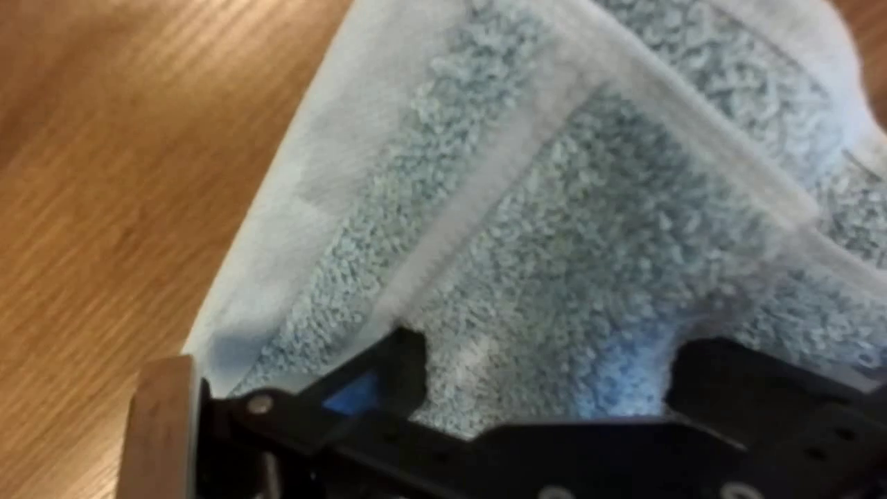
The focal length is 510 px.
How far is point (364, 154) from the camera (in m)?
0.119
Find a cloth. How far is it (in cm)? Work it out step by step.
Pixel: (556, 174)
Edge pixels: (246, 217), (829, 217)
Span in the image = 829 - 246 = 583 px
True span ≈ 13.3 cm
Depth = focal length * true span / span in the image = 510 * 13.3 / 583 = 11.6 cm
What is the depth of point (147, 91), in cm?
11.3
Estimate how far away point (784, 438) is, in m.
0.078
